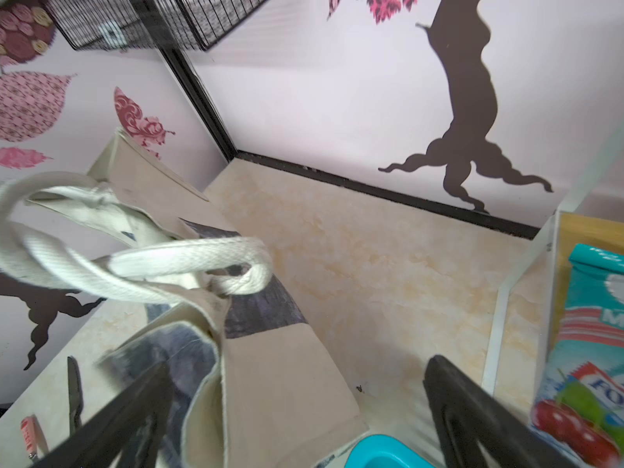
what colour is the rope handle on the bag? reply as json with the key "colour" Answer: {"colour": "white"}
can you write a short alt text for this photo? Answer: a paper bag with a thick rope handle sits on a marbled surface, with tree and butterfly decorations on the walls behind it.
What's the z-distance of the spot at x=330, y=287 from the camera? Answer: Approx. 44.0 cm.
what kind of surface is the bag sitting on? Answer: it's on a pale beige surface with a marbled look.
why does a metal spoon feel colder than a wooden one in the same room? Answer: metal conducts heat away from your hand faster than wood does, so it feels colder even at the same temperature.
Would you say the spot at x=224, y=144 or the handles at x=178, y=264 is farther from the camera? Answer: The spot at x=224, y=144.
